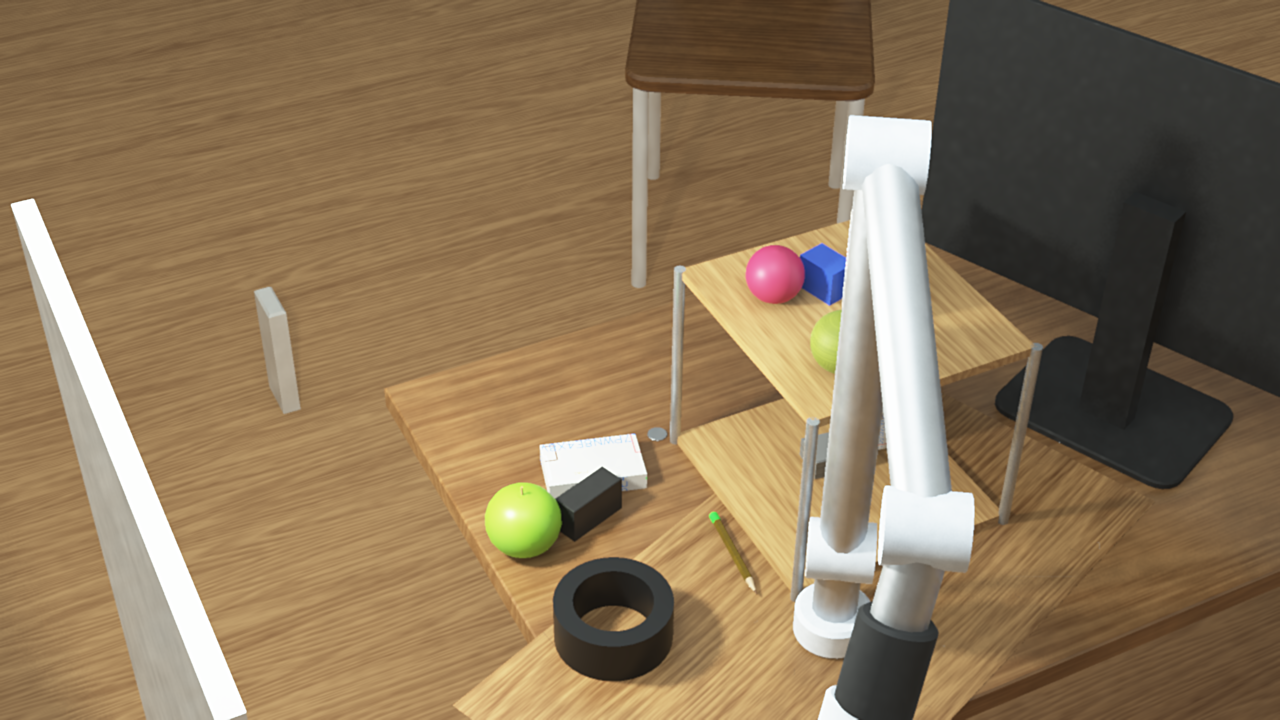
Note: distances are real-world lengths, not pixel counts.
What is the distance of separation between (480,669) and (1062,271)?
1147 millimetres

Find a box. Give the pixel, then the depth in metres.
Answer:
[591,457], 1.811 metres

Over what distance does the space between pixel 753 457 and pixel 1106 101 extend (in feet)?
1.67

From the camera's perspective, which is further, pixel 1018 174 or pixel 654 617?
pixel 1018 174

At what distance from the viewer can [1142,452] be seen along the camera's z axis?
1.84 metres

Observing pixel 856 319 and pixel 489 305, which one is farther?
pixel 489 305

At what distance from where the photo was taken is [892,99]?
3886 millimetres

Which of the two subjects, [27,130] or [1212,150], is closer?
[1212,150]

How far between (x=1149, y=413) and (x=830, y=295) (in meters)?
0.45

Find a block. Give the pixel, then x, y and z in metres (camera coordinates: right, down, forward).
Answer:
(589, 503), at (-0.050, 0.143, 1.732)

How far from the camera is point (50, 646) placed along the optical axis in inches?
102.85

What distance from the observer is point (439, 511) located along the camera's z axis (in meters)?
2.85

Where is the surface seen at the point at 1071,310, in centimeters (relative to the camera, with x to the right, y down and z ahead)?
(51.0, -5.8, 205.2)

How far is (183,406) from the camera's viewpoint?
9.991ft

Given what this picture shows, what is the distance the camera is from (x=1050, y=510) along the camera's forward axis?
5.860 feet

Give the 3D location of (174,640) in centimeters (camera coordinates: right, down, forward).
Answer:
(-34.2, 20.6, 127.8)

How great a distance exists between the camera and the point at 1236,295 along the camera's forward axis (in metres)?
1.73

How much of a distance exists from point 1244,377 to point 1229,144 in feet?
0.85

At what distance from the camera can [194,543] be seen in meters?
2.78
